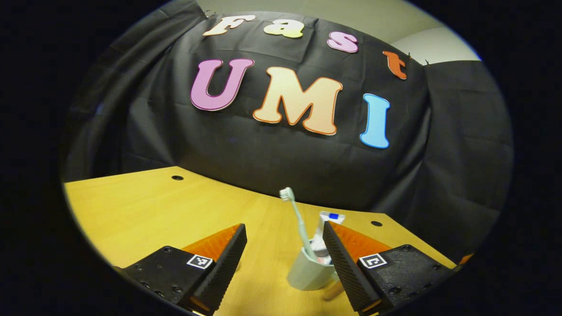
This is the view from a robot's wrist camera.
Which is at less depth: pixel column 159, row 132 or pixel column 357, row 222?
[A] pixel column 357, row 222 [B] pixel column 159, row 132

A

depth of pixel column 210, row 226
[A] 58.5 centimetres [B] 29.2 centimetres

B

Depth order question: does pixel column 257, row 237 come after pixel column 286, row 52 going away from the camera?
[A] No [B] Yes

A

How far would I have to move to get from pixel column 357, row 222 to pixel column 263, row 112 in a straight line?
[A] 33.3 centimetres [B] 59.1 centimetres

B

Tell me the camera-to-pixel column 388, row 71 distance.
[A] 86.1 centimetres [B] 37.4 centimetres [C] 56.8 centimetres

C

